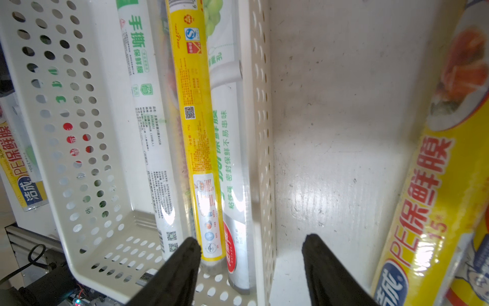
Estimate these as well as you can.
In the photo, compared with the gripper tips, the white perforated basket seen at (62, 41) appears higher.
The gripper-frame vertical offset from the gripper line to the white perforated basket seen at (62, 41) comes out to 10.5 cm up.
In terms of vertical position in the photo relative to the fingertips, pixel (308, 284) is further down.
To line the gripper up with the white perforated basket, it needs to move 22.1 cm to the left.
